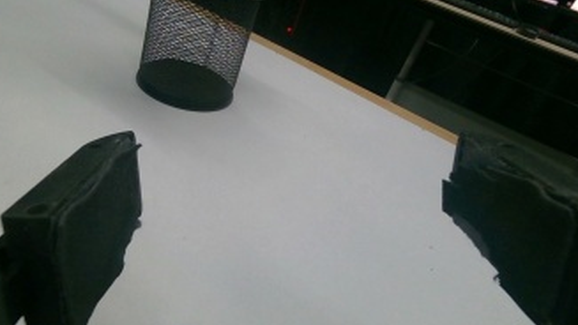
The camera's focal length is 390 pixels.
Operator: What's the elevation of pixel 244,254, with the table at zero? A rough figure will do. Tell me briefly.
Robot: It's 0 mm up.
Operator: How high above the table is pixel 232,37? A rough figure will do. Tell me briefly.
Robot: It's 63 mm up.
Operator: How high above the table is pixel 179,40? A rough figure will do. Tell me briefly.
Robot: It's 52 mm up.
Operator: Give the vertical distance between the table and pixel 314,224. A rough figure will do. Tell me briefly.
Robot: It's 0 mm up.
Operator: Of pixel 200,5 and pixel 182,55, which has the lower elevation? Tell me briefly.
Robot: Pixel 182,55 is lower.
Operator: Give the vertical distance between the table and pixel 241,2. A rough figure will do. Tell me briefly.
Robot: It's 89 mm up.
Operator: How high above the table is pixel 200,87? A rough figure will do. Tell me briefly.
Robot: Its height is 20 mm.
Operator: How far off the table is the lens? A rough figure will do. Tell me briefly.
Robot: The camera is at 143 mm.
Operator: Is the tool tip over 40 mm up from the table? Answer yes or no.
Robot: yes
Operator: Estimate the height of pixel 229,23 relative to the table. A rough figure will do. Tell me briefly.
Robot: It's 73 mm up.
